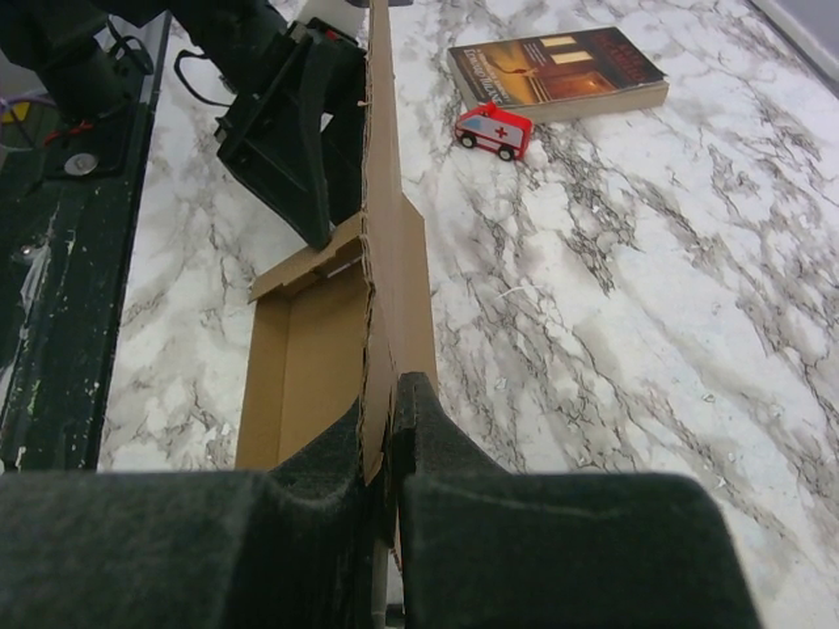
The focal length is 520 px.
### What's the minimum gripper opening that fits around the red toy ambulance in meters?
0.039 metres.

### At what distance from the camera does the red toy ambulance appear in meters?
0.468 metres.

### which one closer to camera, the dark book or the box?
The box.

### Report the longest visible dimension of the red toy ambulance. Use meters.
0.068 metres.

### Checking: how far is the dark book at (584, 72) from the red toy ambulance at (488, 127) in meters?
0.143 metres.

